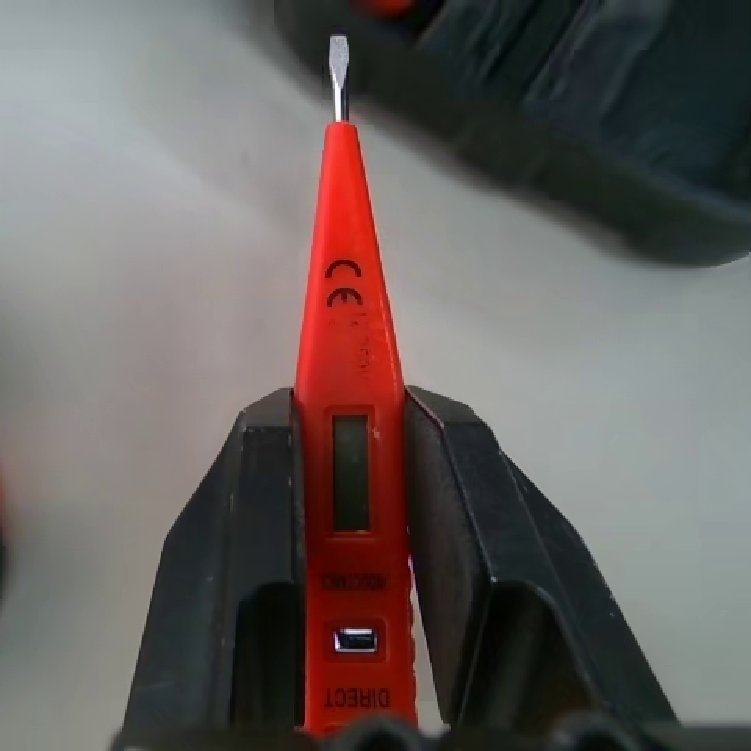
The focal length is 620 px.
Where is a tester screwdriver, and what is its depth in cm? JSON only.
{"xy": [348, 393], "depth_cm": 8.8}
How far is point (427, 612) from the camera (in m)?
0.077
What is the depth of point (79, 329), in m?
0.121
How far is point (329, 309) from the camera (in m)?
0.091
